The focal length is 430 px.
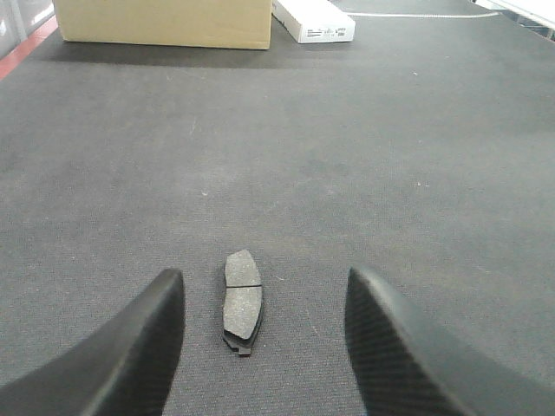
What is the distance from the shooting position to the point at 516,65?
3.183 feet

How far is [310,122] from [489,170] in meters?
0.272

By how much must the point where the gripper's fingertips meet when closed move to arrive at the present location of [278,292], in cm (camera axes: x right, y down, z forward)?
(1.0, 6.8, 28.5)

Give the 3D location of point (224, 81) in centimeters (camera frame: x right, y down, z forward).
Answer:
(-8.5, -20.5, 82.3)

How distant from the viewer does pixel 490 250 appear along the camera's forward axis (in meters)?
0.466

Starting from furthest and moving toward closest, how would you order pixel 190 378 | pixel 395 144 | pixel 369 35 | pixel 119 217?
pixel 369 35, pixel 395 144, pixel 119 217, pixel 190 378

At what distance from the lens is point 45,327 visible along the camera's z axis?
0.363m

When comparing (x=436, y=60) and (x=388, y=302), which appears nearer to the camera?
(x=388, y=302)

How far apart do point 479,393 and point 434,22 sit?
4.416 ft

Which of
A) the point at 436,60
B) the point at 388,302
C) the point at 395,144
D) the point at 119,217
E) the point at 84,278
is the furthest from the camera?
the point at 436,60

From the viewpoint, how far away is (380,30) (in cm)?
115.1

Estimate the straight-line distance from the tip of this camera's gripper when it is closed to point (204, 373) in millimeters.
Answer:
250

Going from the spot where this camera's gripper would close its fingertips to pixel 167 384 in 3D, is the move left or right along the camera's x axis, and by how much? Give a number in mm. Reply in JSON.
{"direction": "left", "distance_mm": 24}

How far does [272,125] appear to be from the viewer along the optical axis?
68.5cm

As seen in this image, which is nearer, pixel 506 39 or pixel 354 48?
pixel 354 48

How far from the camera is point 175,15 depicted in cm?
92.5

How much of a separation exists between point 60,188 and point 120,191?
7.3 cm

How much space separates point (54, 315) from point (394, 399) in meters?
0.362

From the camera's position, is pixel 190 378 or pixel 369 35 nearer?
pixel 190 378

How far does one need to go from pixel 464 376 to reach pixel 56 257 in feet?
1.422

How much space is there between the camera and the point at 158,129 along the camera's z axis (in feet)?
2.150

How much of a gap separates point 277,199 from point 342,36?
2.192 ft

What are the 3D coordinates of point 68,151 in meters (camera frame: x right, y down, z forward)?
(-0.274, -0.051, 0.590)

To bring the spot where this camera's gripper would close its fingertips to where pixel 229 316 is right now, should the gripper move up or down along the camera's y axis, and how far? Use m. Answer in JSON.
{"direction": "down", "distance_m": 0.079}

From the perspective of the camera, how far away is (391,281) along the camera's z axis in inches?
16.67

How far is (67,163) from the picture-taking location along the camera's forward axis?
56.5 centimetres

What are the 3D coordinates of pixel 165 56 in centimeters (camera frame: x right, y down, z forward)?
(-22.0, -28.2, 91.7)
